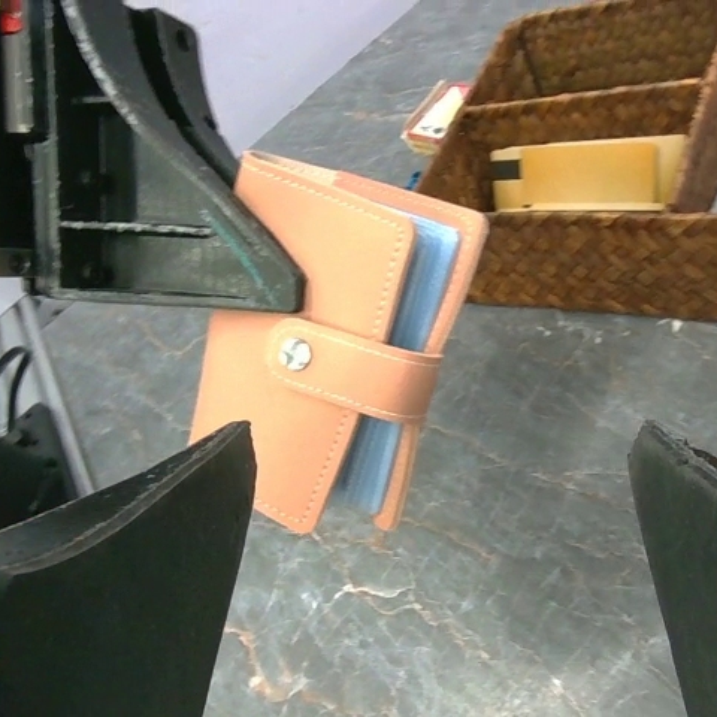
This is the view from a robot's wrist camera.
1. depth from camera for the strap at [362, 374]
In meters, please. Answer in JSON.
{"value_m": 0.188}
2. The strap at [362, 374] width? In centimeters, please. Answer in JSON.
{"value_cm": 2.1}
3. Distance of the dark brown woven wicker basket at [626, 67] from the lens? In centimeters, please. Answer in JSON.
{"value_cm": 44.1}
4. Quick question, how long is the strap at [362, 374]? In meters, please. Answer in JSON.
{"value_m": 0.054}
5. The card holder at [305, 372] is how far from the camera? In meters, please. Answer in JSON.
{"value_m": 0.195}
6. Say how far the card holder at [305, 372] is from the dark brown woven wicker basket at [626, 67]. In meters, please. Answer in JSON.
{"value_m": 0.360}
